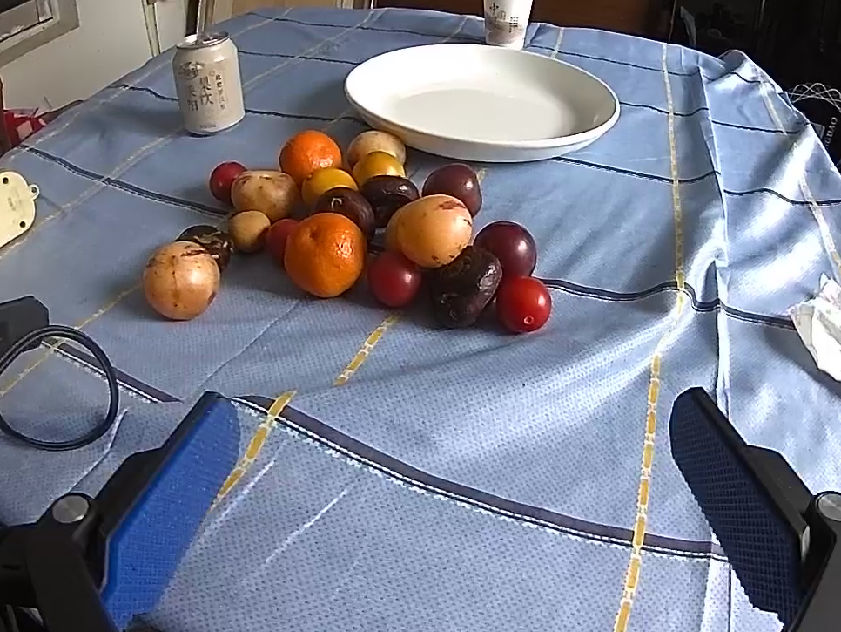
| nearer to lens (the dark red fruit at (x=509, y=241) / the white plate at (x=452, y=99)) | dark red fruit |
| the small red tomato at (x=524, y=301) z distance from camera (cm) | 27.7 |
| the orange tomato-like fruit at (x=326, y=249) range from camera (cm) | 28.1 |
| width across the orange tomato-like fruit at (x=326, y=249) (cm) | 4.6 |
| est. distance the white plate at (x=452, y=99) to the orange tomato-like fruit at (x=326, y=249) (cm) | 30.0 |
